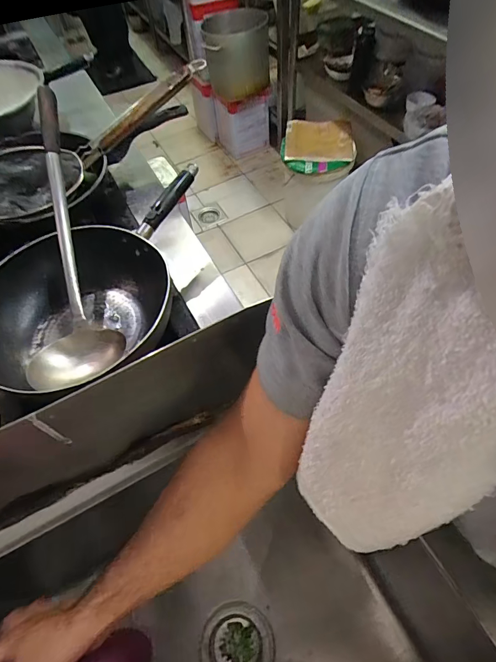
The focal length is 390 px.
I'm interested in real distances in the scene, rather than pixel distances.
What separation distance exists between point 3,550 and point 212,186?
6.326ft

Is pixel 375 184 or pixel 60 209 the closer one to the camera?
pixel 375 184

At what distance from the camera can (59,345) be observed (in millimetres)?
552

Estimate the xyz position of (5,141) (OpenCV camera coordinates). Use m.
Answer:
(-0.525, -0.410, 0.835)

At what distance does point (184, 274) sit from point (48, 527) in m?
0.458

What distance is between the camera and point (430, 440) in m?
0.179

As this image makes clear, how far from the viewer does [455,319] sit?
157mm

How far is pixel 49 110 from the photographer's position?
684 millimetres

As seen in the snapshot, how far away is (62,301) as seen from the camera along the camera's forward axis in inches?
24.51

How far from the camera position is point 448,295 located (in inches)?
6.31

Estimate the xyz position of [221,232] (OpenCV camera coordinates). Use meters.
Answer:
(-0.132, -0.485, 1.903)

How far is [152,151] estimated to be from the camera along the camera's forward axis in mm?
2318

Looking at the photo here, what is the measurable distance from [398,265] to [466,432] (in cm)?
7.7

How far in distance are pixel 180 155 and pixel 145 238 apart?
1919mm

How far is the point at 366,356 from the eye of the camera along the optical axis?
19.4 cm

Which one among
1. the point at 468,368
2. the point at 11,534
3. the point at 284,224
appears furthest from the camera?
the point at 284,224

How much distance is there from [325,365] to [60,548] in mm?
561

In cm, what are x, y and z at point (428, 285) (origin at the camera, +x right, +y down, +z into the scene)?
(7.7, -1.9, 16.4)

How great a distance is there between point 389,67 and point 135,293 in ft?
4.689

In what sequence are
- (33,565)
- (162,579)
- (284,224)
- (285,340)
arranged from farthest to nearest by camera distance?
(284,224), (33,565), (162,579), (285,340)

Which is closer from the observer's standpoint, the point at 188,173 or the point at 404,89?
the point at 188,173

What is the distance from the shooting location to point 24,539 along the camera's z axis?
16.75 inches

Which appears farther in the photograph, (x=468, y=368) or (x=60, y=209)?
(x=60, y=209)
